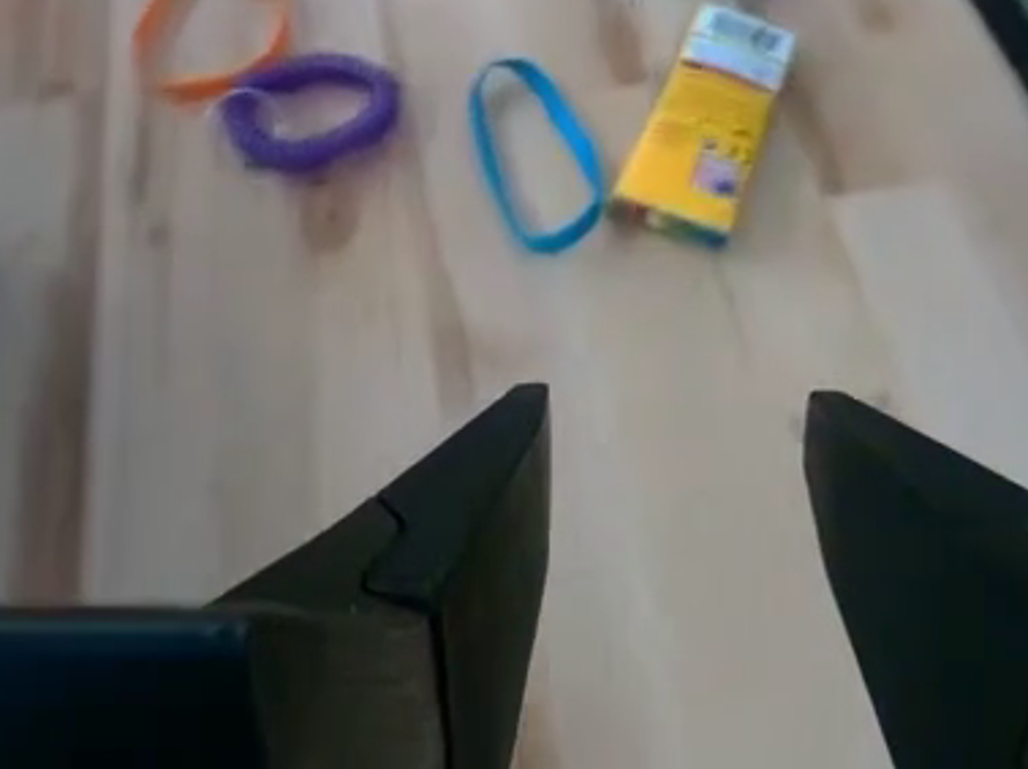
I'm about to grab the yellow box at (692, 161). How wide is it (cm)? 3.5 centimeters
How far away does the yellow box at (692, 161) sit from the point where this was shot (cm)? 27.2 centimeters
